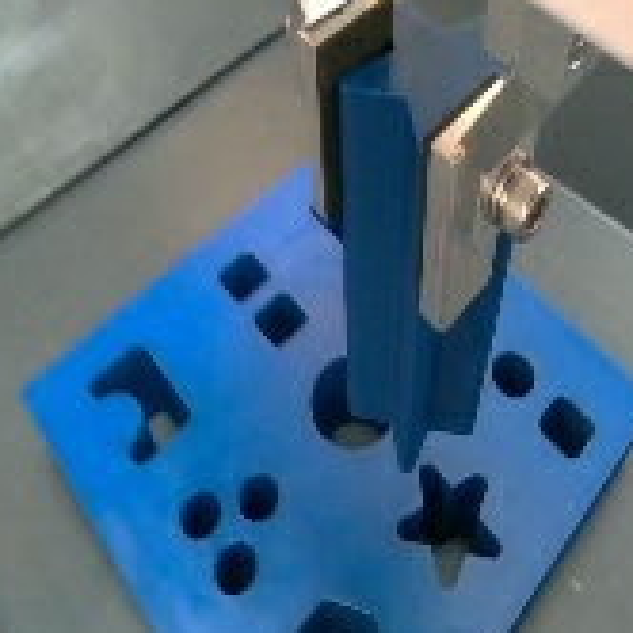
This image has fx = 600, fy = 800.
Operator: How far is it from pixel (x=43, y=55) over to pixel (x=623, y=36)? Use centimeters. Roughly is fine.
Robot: 47 cm
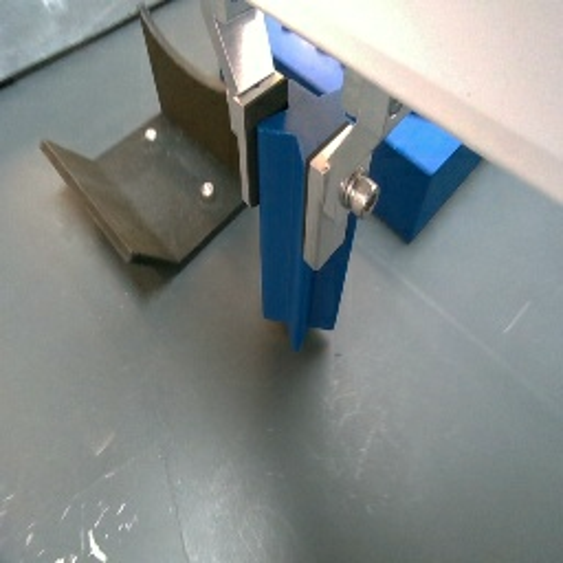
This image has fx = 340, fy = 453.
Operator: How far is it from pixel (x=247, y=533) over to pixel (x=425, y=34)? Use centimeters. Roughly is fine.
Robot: 17 cm
